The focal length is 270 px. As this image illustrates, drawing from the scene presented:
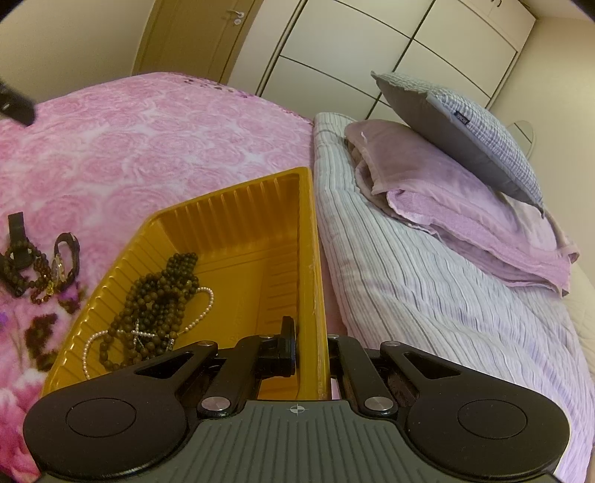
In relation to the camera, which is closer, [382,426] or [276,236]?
[382,426]

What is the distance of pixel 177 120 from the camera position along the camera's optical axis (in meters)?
0.66

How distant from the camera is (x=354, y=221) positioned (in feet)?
1.34

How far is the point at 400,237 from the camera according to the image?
0.36 m

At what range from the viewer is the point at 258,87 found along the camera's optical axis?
1893 mm

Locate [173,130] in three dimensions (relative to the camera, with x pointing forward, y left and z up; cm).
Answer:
(59.8, 31.2, 31.7)

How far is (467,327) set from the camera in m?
0.27

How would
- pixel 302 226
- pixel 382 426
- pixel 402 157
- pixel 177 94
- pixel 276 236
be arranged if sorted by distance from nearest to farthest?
pixel 382 426 < pixel 302 226 < pixel 276 236 < pixel 402 157 < pixel 177 94

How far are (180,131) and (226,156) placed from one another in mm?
155

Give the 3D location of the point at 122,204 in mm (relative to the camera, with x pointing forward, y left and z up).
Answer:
(351, 261, 79)

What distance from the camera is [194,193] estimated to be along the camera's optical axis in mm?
451

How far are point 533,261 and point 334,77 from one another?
6.476ft

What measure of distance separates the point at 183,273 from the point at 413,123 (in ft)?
1.81

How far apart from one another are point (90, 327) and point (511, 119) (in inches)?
101.95

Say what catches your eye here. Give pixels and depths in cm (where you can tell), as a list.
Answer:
- striped grey duvet (427, 282): 30.4 cm
- watch (63, 263): 21.2 cm
- pearl string (211, 299)
- yellow tray (238, 207): 30.4 cm
- brown bead necklace (156, 293)
- purple folded blanket (446, 193): 41.7 cm

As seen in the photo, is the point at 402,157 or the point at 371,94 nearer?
the point at 402,157

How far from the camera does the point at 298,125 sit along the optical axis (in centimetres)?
105.7

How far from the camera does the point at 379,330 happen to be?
259mm
